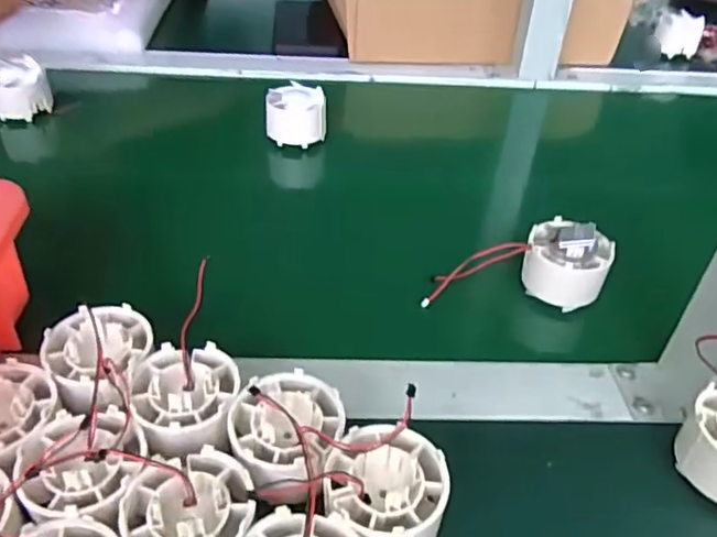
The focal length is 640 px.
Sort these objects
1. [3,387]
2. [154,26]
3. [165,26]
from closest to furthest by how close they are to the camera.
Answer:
1. [3,387]
2. [154,26]
3. [165,26]

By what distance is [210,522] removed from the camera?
0.827ft

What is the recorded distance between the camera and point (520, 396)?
0.35m

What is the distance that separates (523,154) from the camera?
771 millimetres

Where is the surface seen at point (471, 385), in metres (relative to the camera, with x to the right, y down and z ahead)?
(0.063, 0.066, 0.359)

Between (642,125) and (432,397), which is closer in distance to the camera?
(432,397)

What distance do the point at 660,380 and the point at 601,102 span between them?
534 mm

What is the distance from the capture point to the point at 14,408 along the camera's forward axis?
0.935ft

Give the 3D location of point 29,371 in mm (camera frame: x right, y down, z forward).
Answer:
(-158, 50, 309)

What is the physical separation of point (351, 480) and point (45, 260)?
63.2 centimetres

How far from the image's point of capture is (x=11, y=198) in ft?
1.14

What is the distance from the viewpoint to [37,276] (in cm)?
74.7

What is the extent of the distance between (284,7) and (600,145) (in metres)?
0.45

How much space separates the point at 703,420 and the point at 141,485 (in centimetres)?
25.3

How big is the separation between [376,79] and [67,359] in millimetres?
484

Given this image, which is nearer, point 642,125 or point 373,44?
point 373,44

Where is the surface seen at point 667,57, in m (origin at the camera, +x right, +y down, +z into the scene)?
(0.373, -0.254, 0.774)

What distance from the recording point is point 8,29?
632 millimetres

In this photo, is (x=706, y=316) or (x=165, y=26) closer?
(x=706, y=316)

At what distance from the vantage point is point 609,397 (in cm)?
35.4

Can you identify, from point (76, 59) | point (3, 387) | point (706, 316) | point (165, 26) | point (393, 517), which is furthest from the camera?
point (165, 26)

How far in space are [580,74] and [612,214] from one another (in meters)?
0.21

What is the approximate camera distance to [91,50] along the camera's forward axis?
675 mm
